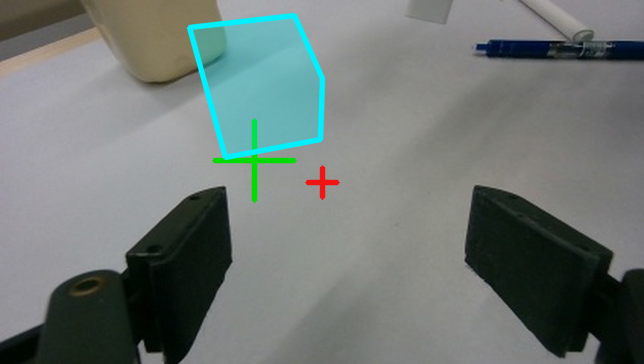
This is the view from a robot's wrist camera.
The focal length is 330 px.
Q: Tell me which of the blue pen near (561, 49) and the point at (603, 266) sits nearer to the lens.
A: the point at (603, 266)
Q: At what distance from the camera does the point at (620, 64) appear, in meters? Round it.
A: 0.25 m
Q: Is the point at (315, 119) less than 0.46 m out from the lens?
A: yes
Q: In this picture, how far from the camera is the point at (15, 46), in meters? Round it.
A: 1.47 m
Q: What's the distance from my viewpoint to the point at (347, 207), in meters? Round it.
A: 0.18 m
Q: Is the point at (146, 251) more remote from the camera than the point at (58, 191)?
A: no
